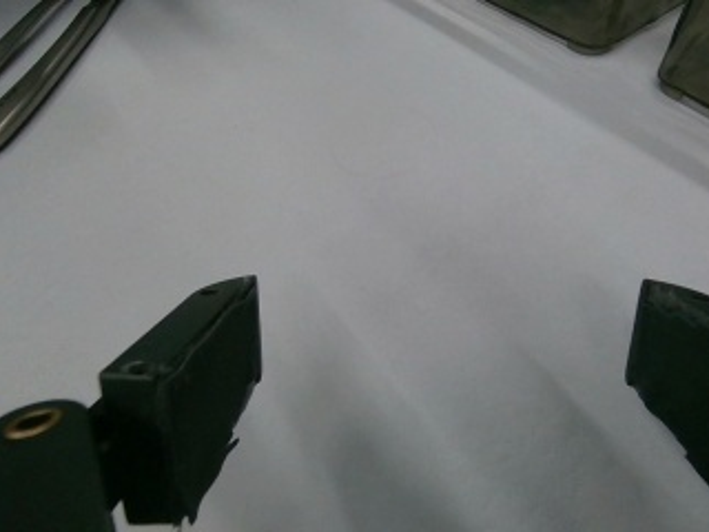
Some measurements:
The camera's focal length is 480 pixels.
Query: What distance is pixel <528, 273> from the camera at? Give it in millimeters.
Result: around 133 mm
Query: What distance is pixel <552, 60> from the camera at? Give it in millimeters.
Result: around 188 mm
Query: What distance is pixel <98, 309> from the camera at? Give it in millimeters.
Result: around 150 mm
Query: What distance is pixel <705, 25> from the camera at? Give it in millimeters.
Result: around 145 mm
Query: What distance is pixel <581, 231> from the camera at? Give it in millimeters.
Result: around 138 mm
